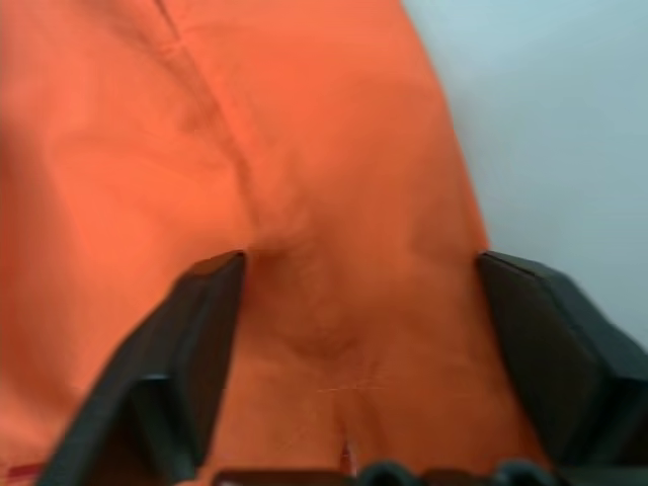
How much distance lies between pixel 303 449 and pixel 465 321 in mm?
48

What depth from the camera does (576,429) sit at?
70 millimetres

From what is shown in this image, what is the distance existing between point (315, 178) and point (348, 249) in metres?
0.019

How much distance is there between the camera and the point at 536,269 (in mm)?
82

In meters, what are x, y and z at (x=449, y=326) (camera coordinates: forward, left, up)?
(0.094, -0.029, -0.020)

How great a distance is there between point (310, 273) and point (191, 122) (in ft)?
0.168

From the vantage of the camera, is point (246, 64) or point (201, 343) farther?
point (246, 64)

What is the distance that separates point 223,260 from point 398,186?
0.146ft

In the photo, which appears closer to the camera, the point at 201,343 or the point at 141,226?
the point at 201,343

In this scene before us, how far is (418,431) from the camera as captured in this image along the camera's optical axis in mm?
90

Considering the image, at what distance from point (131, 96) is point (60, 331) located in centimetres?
6.8

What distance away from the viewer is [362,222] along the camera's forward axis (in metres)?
0.096

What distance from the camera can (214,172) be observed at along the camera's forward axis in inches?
4.09

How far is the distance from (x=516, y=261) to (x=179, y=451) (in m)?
0.076

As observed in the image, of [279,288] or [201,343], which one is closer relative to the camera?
[201,343]

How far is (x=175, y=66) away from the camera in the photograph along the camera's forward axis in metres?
0.106

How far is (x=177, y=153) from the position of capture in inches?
4.19

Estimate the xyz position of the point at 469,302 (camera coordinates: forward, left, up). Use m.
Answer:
(0.095, -0.034, -0.015)

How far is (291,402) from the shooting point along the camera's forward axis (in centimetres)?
9.6

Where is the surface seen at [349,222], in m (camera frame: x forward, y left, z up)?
(0.096, -0.006, 0.005)

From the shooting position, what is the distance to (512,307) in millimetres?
85
